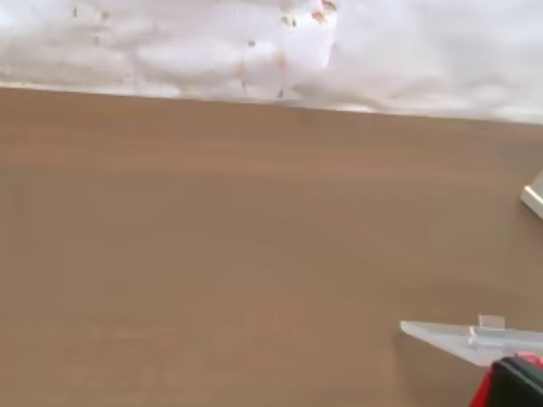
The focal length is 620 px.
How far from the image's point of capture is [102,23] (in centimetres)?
55.5

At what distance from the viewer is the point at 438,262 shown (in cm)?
46.0

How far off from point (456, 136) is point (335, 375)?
0.393 metres

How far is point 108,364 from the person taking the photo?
31.2cm

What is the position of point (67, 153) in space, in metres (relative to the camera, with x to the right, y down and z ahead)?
(-0.162, -0.039, 0.475)

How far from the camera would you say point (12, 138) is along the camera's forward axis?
1.565ft

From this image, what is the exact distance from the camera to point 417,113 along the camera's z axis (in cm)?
70.4

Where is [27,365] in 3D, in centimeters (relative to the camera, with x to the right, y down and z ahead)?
(-12.1, 8.1, 29.7)

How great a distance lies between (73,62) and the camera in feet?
1.855

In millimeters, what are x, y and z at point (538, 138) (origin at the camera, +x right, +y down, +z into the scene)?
(279, -71, 711)

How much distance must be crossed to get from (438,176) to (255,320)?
28.0cm

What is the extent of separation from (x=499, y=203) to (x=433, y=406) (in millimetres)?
264

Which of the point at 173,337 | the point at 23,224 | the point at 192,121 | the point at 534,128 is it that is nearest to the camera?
the point at 173,337

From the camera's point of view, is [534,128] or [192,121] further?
[534,128]

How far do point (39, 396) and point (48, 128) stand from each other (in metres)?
0.278

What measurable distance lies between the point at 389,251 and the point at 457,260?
0.049m

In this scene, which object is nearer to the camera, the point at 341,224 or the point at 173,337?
the point at 173,337

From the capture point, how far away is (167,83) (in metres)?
0.604

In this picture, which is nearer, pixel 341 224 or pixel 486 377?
pixel 486 377

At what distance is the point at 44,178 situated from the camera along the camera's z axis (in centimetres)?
43.9

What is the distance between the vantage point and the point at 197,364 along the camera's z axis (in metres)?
0.328

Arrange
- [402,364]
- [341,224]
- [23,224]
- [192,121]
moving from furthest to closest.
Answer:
1. [192,121]
2. [341,224]
3. [23,224]
4. [402,364]

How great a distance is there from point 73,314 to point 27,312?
0.025 metres
